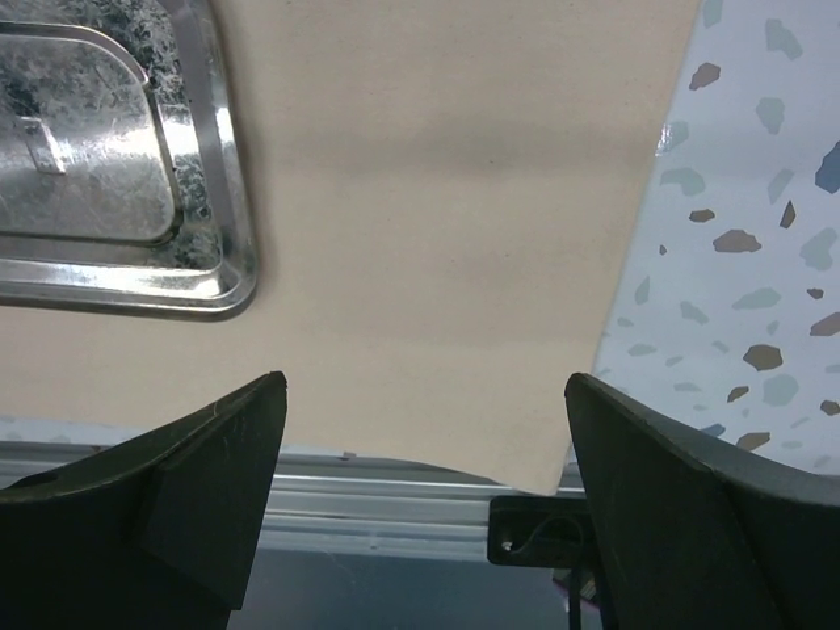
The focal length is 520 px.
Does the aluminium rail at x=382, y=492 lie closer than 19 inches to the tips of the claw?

yes

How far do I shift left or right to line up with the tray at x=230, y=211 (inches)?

3.6 inches left, roughly.

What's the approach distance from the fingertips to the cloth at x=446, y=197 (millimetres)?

Still 105 millimetres.

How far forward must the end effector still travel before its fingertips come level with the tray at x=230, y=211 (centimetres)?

The tray at x=230, y=211: 10.8 centimetres.

